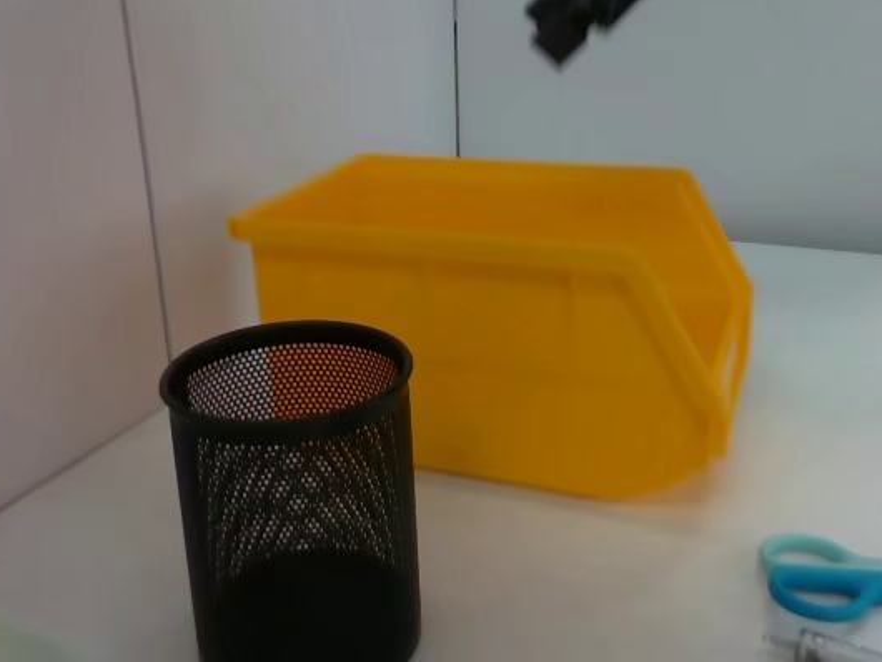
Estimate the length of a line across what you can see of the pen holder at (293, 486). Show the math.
Real span ≈ 7.6 cm
Edges: (180, 497), (413, 489)
Apparent span = √((413 - 180)² + (497 - 489)²) = 233 px
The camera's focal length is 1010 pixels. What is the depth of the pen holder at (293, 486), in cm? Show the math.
Depth = focal length × real span / apparent span = 1010 × 7.6 / 233 = 32.9 cm
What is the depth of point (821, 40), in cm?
75.4
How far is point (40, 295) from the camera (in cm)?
45.3
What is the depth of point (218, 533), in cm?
31.4
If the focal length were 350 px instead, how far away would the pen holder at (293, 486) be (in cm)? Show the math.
Depth = focal length × real span / apparent span = 350 × 7.6 / 233 = 11.4 cm
